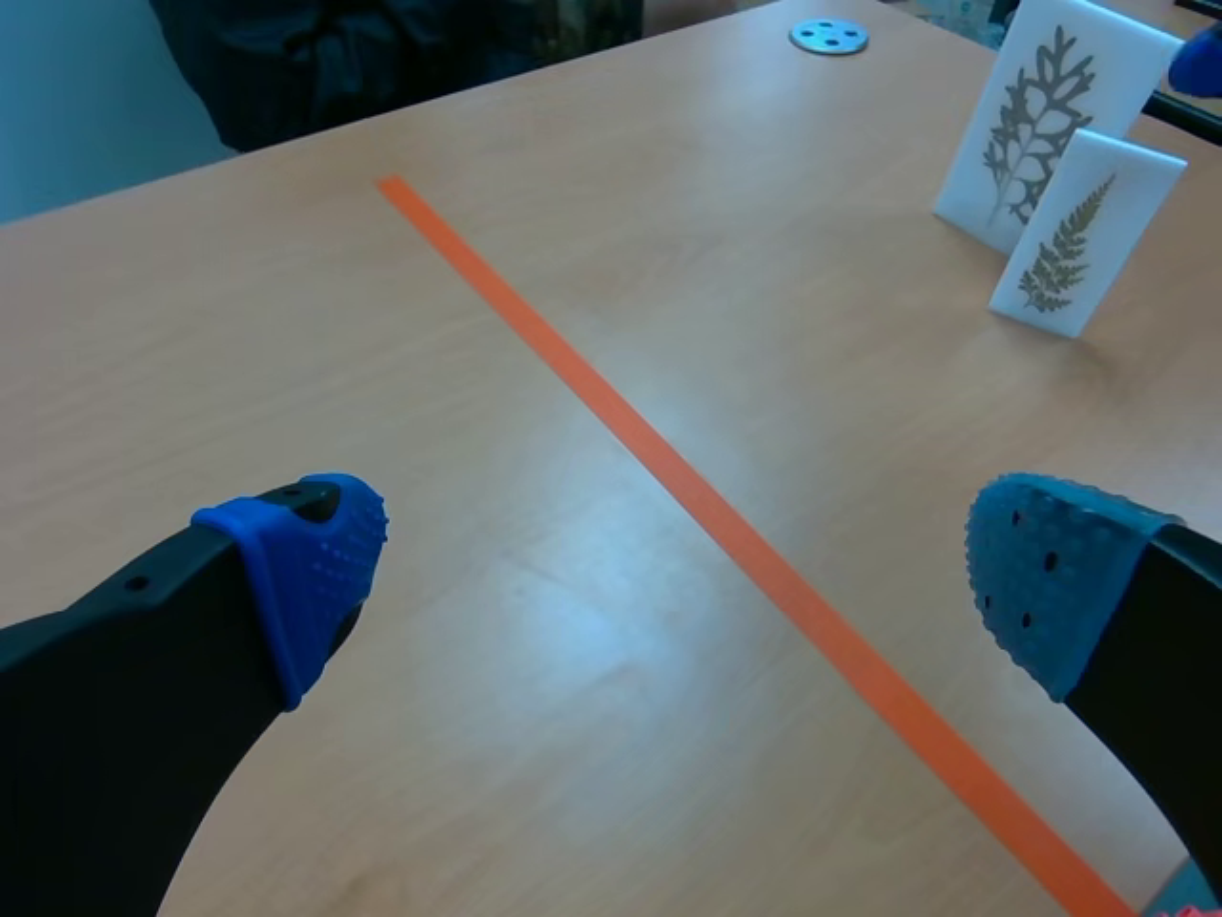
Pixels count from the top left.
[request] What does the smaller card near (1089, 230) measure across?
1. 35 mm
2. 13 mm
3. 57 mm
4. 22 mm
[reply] 3
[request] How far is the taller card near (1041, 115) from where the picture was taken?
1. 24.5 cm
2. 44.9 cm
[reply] 2
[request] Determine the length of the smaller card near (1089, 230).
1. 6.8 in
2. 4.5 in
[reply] 2
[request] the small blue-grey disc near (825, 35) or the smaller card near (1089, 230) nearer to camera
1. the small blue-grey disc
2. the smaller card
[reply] 2
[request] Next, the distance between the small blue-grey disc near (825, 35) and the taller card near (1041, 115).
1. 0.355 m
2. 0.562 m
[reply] 1
